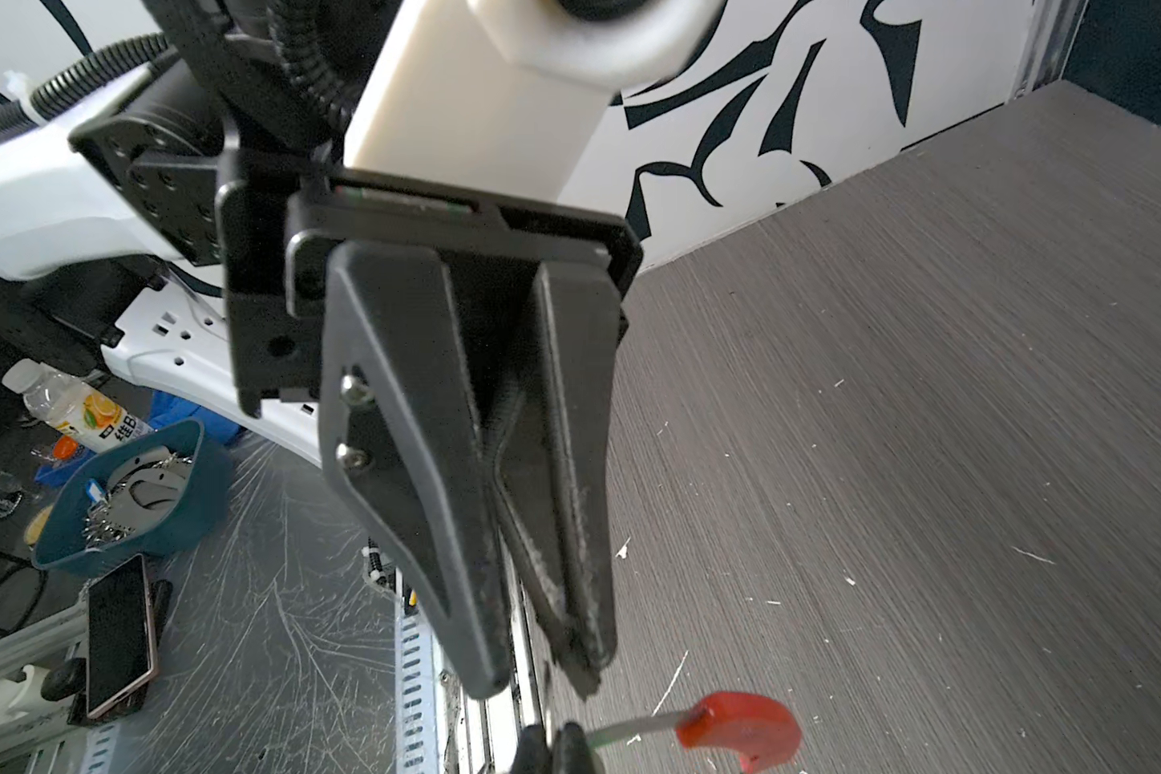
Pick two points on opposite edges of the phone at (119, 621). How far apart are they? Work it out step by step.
Actual span ~ 15.9 cm
Edges: (119, 566), (121, 700)
Span in pixels = sqrt((121 - 119)**2 + (700 - 566)**2) = 134 px
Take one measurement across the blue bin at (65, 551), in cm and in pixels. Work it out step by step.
Actual span ~ 25.9 cm
Edges: (37, 542), (232, 466)
Span in pixels = sqrt((232 - 37)**2 + (542 - 466)**2) = 209 px
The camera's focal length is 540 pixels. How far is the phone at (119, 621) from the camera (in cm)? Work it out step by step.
Distance from the camera = focal length * actual span / span in pixels = 540 * 15.9 / 134 = 64.1 cm
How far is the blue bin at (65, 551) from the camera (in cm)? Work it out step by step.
Distance from the camera = focal length * actual span / span in pixels = 540 * 25.9 / 209 = 66.9 cm
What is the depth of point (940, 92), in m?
0.646
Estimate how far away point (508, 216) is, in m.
0.127
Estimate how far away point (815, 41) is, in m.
0.581
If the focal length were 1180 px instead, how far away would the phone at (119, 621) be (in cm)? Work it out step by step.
Distance from the camera = focal length * actual span / span in pixels = 1180 * 15.9 / 134 = 140.0 cm
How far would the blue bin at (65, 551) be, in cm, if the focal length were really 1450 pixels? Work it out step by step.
Distance from the camera = focal length * actual span / span in pixels = 1450 * 25.9 / 209 = 179.7 cm
